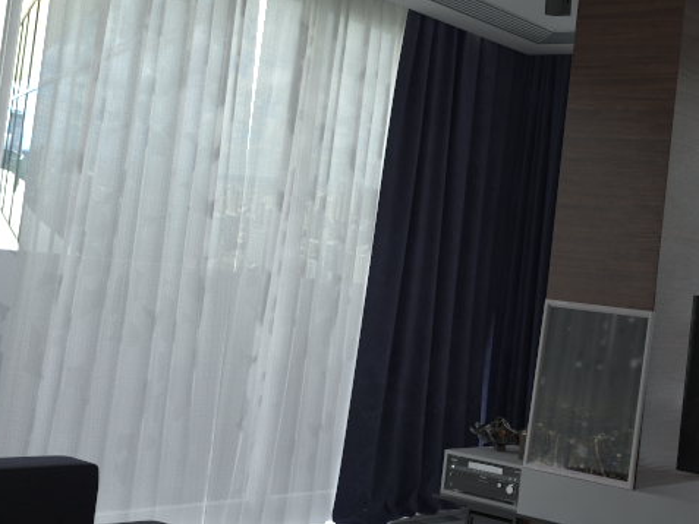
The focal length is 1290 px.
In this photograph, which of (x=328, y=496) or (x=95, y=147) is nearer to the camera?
(x=95, y=147)

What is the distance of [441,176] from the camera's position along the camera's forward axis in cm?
668

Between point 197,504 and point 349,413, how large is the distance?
3.34 ft

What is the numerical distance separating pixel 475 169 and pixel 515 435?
5.69ft

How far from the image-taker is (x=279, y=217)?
18.9ft

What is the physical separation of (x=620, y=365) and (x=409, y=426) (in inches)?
70.7

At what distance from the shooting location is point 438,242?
22.0ft

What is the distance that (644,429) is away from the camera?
5.10 m

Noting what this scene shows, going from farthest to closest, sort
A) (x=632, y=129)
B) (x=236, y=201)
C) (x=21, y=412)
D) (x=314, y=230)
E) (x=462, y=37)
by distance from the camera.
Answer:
(x=462, y=37) → (x=314, y=230) → (x=236, y=201) → (x=632, y=129) → (x=21, y=412)

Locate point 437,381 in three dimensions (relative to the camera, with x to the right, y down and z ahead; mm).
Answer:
(465, 625, 6823)

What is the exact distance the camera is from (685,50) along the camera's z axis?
5.13 metres

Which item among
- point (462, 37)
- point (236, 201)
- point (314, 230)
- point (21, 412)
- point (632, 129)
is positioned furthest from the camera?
point (462, 37)

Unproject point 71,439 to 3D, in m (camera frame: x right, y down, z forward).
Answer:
(-1.06, 0.68, 5.06)

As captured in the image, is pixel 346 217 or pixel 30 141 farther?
pixel 346 217

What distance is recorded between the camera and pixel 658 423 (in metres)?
5.20

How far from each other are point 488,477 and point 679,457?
834 mm

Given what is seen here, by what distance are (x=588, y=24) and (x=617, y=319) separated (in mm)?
1256

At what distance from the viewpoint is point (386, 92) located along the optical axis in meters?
6.32

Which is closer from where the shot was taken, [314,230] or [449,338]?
[314,230]

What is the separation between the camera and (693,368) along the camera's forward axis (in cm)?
512

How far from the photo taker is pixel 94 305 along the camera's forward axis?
508cm

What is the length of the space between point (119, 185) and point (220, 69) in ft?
2.37

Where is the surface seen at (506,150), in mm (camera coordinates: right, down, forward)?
(883, -631, 7228)
